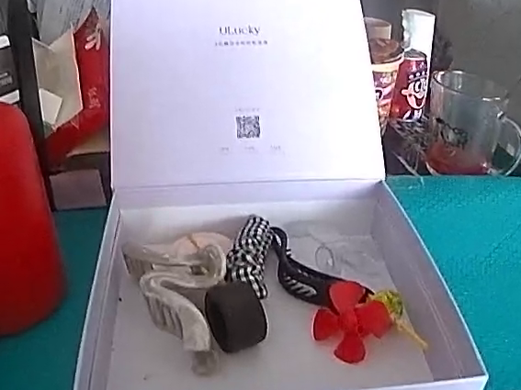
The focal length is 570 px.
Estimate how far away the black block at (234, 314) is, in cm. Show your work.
True size ≈ 4.5 cm
Edges: (224, 282), (246, 349)
Size in pixels = √((246 - 224)² + (349 - 282)²) = 71 px
Depth = focal length · true size / size in pixels = 570 · 4.5 / 71 = 36.1 cm
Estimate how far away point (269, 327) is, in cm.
38.4
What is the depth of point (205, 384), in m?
0.35
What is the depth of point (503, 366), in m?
0.34
